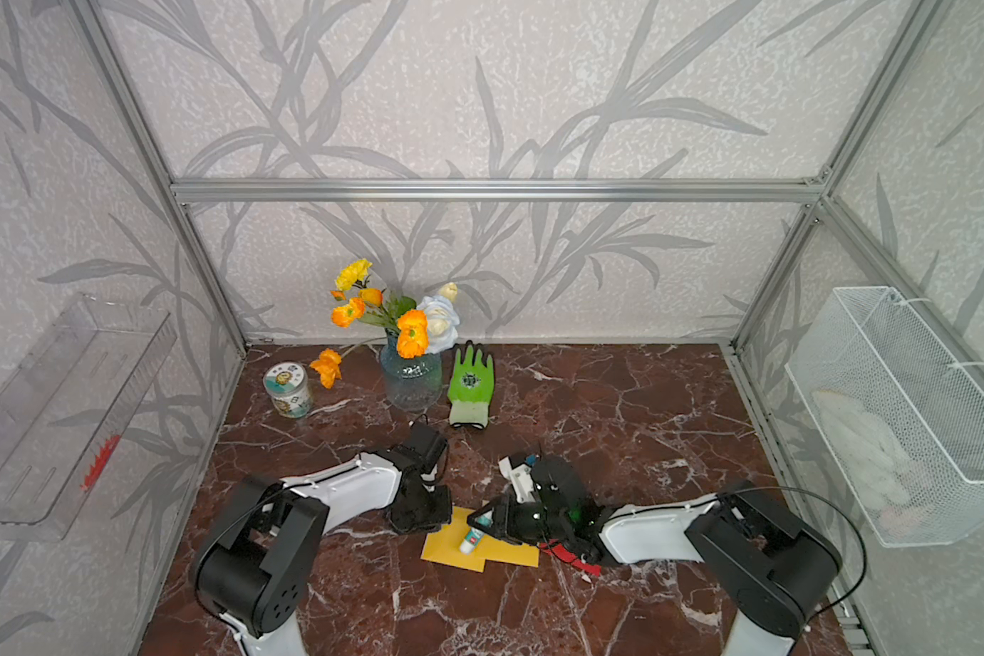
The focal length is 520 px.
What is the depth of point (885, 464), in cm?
77.1
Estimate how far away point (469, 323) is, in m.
1.23
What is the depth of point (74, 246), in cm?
76.3
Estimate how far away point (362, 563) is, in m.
0.90
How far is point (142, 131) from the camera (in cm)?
86.2
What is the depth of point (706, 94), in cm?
86.1
